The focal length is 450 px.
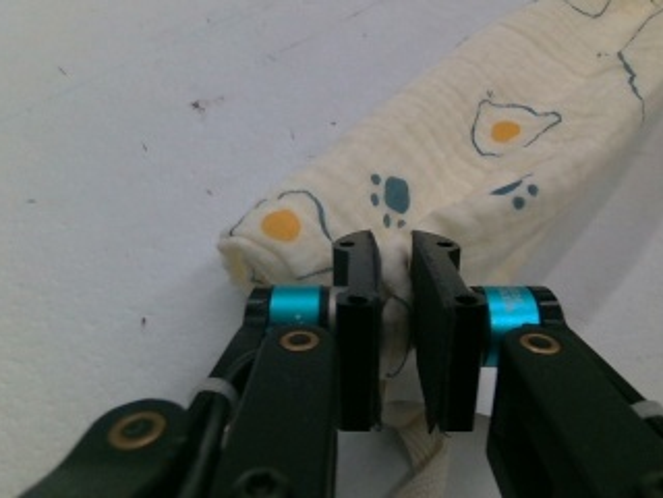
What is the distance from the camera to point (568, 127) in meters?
0.15

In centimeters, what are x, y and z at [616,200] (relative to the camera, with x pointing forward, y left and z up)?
(16.2, -10.6, 1.8)

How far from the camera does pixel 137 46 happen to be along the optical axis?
0.19 meters

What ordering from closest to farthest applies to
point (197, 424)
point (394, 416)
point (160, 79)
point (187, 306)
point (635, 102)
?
point (197, 424)
point (394, 416)
point (187, 306)
point (635, 102)
point (160, 79)

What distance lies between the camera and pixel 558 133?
0.15 meters

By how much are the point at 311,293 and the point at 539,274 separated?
85mm

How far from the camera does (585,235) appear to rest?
152 millimetres

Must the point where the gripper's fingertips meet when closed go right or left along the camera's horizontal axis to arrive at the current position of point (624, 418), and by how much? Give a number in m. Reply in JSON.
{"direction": "right", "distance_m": 0.021}

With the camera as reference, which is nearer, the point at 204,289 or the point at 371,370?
the point at 371,370

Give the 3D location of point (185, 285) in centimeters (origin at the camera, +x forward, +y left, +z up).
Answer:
(13.3, 4.3, -1.1)

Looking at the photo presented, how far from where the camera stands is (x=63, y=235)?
140 millimetres

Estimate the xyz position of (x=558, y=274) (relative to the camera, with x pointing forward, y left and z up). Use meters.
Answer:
(0.140, -0.072, -0.008)

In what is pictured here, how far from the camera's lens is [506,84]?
163 mm

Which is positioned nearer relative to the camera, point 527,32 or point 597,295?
point 597,295

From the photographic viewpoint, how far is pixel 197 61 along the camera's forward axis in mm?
191

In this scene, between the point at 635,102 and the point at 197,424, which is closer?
the point at 197,424

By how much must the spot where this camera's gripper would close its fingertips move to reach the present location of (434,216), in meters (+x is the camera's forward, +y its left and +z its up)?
(0.012, -0.015, 0.017)

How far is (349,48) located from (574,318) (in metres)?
0.15

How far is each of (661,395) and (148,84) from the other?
0.21 m

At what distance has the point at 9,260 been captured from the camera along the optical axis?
0.14 meters

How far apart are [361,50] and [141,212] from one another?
12.1cm

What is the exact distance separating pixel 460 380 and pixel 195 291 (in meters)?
0.08

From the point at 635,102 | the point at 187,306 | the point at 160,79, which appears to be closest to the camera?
the point at 187,306

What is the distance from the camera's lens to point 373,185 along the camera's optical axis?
0.422ft

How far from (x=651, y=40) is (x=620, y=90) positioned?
3.5cm

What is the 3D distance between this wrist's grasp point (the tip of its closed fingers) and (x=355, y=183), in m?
0.03

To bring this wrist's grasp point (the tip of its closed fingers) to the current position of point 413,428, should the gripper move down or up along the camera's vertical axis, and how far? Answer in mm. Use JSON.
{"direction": "down", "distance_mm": 36}
